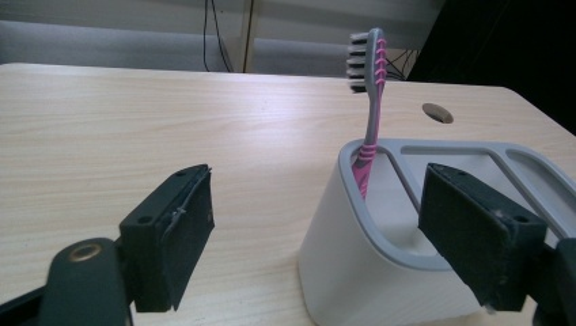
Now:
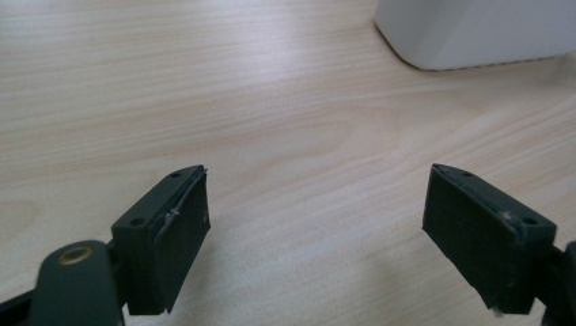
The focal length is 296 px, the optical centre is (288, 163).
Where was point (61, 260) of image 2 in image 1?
on the gripper
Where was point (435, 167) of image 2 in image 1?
on the gripper
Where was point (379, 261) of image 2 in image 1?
out of view
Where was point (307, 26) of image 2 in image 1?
[235, 260]
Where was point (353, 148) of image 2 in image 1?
out of view
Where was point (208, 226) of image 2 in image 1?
on the gripper
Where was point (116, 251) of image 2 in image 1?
on the gripper
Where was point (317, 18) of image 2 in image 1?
[247, 248]
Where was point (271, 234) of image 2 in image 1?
out of view
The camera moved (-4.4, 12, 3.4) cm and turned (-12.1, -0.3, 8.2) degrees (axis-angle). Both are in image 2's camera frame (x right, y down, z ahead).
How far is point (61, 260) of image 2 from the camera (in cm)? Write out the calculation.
Same point in image 1: it moves with the camera, so can't triangulate
Estimated depth ≈ 5.9 cm
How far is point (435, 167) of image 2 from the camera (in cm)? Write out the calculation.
Same point in image 1: it moves with the camera, so can't triangulate
Estimated depth ≈ 9.1 cm
